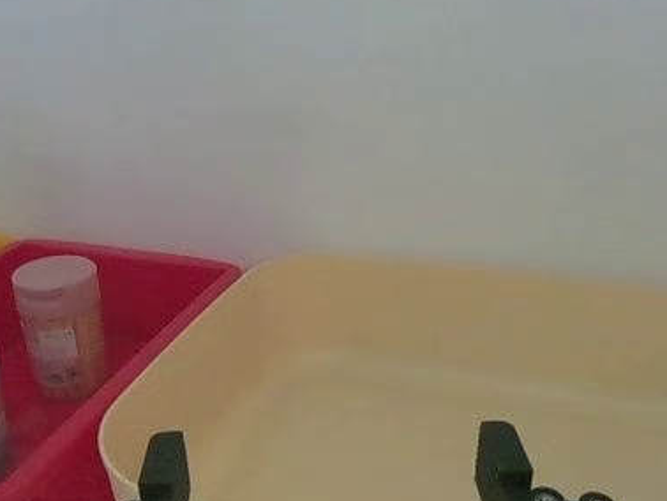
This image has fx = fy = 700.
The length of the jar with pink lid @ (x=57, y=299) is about 88 millimeters.
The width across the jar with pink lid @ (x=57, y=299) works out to 43 millimeters.
